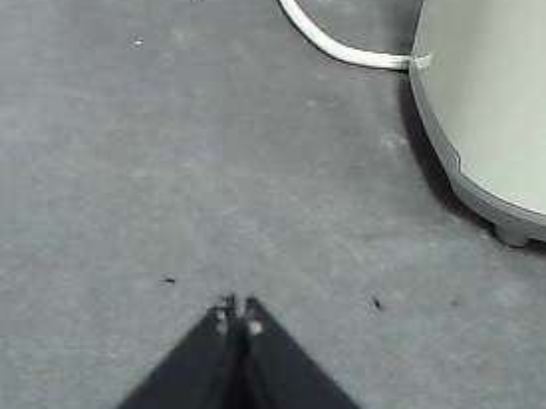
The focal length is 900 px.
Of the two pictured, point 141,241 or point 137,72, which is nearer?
point 141,241

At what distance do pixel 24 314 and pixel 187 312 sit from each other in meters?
0.054

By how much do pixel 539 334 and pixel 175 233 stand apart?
135 mm

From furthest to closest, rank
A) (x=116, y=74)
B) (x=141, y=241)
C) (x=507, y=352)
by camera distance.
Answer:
(x=116, y=74), (x=141, y=241), (x=507, y=352)

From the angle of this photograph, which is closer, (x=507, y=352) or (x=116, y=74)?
(x=507, y=352)

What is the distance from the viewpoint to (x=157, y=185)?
0.364 m

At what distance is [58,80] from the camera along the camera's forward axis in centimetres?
42.3

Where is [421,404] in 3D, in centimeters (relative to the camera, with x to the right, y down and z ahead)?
(4.6, 6.2, 28.9)

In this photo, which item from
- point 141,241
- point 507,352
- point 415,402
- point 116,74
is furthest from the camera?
point 116,74

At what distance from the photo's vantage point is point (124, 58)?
448 mm

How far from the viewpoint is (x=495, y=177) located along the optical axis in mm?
340

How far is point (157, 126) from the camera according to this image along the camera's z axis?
15.75 inches

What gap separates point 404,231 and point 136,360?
124 mm

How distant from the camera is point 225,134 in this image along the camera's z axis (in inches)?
15.81

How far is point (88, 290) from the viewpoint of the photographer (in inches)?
12.28

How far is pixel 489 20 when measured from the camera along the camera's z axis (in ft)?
1.062

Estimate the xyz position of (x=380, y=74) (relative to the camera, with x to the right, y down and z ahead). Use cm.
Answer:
(5.5, -6.7, 46.4)

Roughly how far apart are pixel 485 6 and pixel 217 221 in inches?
5.04

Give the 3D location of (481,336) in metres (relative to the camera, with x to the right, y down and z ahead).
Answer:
(0.071, 0.045, 0.316)

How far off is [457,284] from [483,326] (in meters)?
0.021

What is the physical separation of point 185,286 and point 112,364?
43 millimetres

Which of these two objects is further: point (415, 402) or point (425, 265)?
point (425, 265)

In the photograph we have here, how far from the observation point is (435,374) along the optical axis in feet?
0.983
